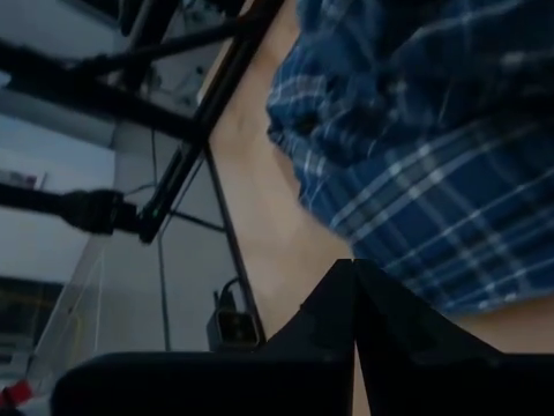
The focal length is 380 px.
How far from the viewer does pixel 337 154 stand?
256 millimetres

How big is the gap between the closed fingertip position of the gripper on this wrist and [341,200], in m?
0.142

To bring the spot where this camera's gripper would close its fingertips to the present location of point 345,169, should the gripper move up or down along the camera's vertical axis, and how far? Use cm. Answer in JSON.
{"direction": "up", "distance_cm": 4.4}

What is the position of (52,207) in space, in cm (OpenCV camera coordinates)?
(-43.3, -0.1, 77.1)

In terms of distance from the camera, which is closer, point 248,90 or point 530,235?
point 530,235

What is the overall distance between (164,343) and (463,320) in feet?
8.539

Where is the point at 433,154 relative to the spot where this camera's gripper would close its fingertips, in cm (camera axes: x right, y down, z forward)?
(6.3, -4.8, 8.8)

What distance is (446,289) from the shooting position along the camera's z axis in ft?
0.694

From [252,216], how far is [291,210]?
8.9 centimetres

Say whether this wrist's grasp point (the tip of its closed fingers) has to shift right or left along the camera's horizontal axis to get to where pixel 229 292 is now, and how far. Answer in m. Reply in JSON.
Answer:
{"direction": "left", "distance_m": 0.078}

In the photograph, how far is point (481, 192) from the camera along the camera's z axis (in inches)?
7.09

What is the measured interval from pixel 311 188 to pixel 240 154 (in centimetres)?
32.0

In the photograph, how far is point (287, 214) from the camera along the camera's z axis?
0.432 m

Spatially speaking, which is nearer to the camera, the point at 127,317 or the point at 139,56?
the point at 139,56

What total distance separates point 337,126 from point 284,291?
20.7 centimetres

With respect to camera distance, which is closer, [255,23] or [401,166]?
[401,166]

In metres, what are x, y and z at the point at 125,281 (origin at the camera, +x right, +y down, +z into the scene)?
(-1.371, 0.668, 3.558)

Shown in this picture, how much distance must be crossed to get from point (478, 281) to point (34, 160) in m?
5.430

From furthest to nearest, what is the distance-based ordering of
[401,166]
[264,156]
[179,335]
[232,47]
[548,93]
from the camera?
[179,335] → [232,47] → [264,156] → [401,166] → [548,93]

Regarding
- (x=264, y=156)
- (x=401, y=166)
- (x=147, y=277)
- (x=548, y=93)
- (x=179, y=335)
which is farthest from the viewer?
(x=147, y=277)

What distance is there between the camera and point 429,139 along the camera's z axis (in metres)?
0.201

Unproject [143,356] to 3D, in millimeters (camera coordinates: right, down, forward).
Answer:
(-12, 14, 36)

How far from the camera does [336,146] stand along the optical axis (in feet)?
0.846

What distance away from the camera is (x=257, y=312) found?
43.1 cm

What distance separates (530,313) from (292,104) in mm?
273

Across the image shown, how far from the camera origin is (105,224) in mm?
783

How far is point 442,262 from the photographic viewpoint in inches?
8.13
